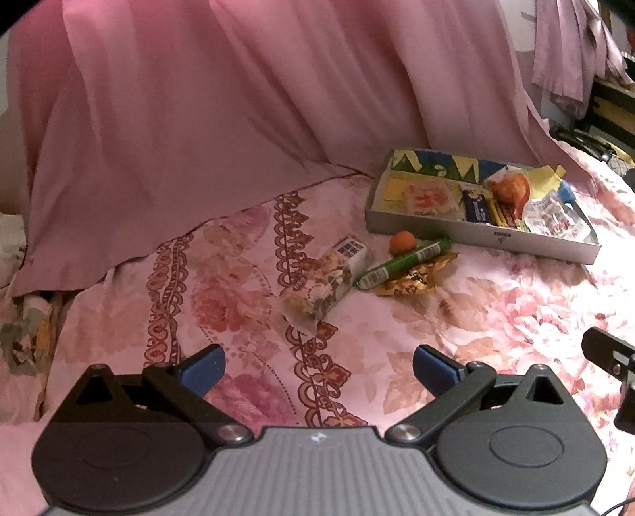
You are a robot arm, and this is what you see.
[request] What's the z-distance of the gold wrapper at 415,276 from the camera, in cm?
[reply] 30.2cm.
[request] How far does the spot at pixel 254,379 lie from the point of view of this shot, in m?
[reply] 0.244m.
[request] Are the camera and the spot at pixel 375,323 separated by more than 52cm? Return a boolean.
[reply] False
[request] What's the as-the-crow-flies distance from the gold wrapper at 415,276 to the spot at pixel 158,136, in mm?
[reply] 485mm.
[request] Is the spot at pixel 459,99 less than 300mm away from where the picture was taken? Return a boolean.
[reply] False
